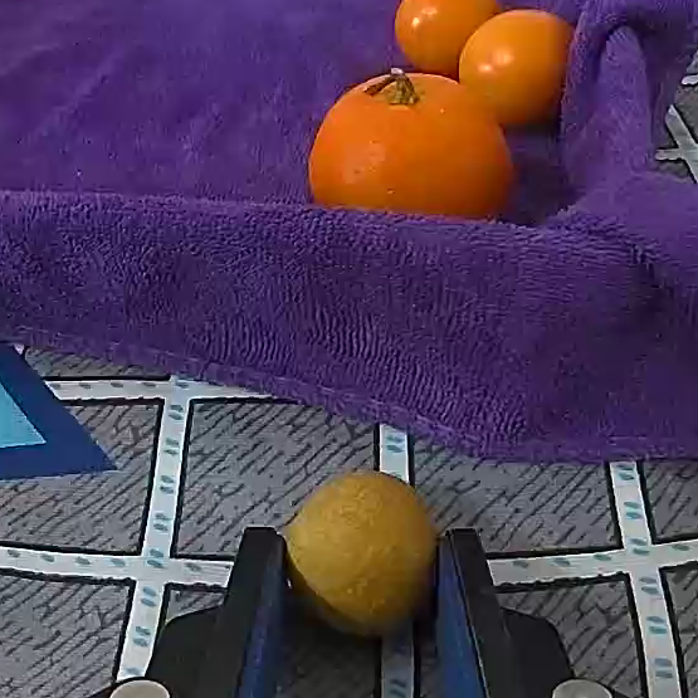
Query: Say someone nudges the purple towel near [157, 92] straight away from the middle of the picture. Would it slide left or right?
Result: Left.
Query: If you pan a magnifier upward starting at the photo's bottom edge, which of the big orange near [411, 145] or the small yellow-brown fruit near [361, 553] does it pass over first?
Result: The small yellow-brown fruit.
